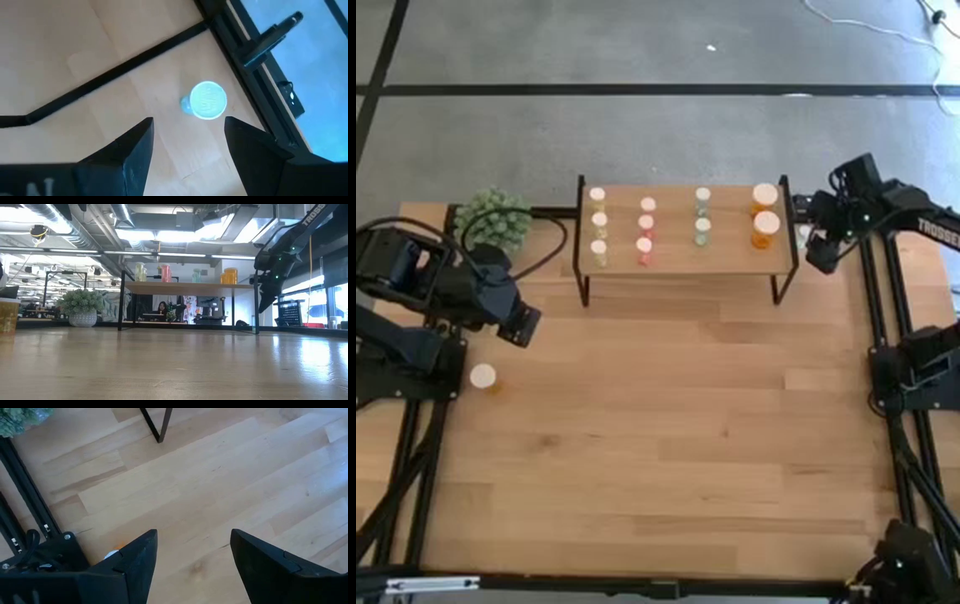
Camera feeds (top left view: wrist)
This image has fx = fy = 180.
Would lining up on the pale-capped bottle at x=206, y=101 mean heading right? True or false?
True.
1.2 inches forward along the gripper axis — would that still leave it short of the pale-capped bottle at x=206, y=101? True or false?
False.
